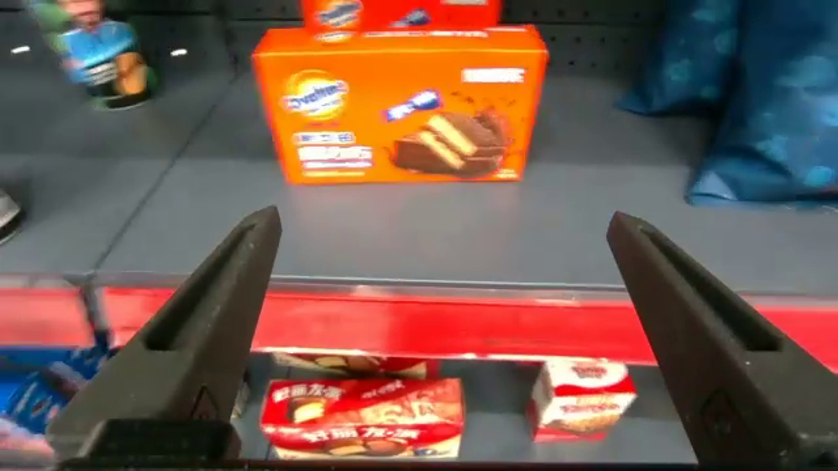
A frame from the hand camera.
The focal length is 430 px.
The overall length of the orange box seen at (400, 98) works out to 17.7 centimetres.
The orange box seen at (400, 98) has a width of 10.1 centimetres.
